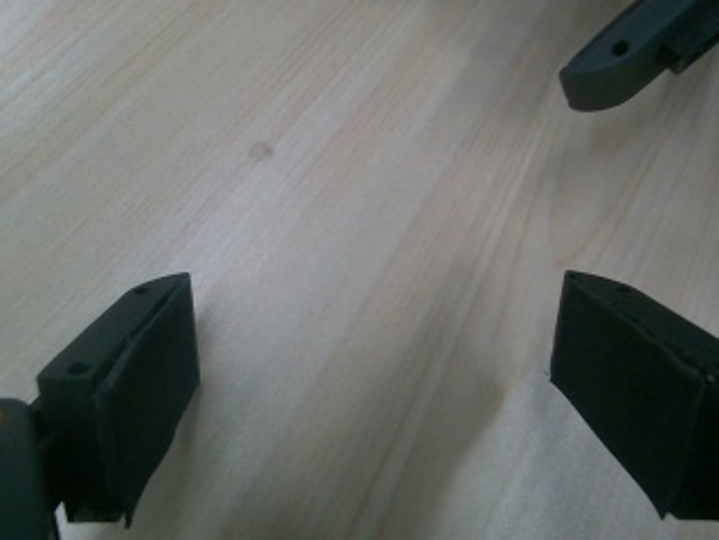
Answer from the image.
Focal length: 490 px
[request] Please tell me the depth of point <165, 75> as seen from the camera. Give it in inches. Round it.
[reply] ~5 in.
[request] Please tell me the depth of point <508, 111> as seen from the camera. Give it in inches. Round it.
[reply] ~6 in.
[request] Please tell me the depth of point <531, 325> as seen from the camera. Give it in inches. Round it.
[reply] ~5 in.
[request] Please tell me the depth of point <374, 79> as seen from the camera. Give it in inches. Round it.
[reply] ~6 in.
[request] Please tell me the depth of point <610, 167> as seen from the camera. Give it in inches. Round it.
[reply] ~6 in.
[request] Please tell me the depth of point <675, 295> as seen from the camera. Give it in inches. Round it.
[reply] ~5 in.
